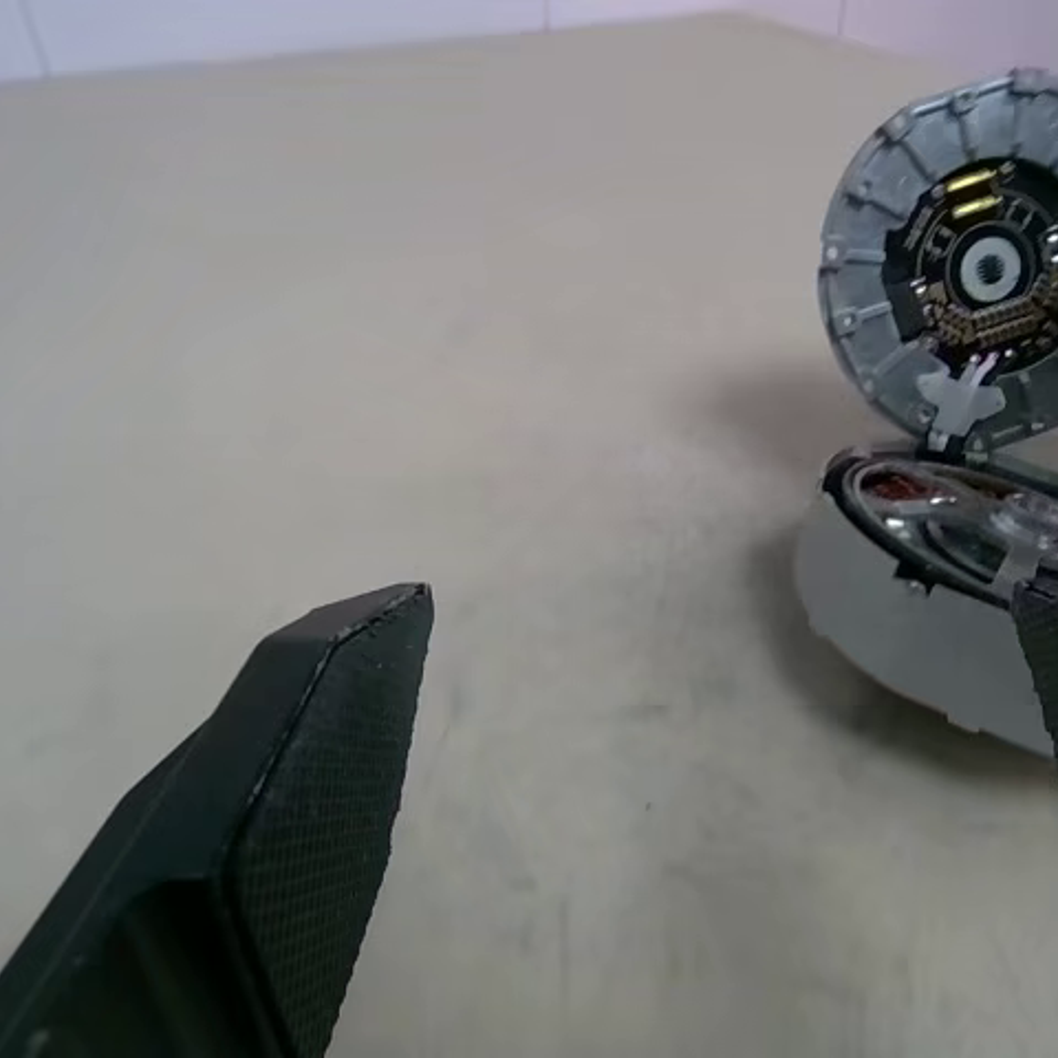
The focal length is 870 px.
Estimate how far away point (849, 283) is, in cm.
20.3
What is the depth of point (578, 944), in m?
0.147
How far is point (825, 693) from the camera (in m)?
0.193
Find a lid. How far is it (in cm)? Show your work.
Location: (995, 281)
Opposite edges: (944, 96), (1049, 428)
Size in pixels = sqrt((1049 - 944)^2 + (428 - 96)^2) = 348 px
Actual size: about 7.8 cm
Distance = focal length * actual size / size in pixels = 870 * 7.8 / 348 = 19.5 cm
